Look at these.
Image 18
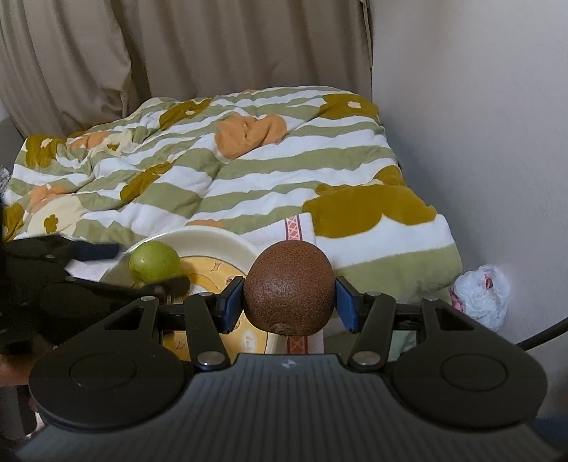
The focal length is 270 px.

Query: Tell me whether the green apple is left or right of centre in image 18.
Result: left
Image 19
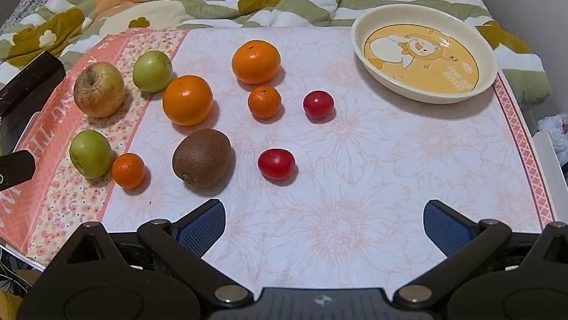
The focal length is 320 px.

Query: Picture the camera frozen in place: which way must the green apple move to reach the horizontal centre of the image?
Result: right
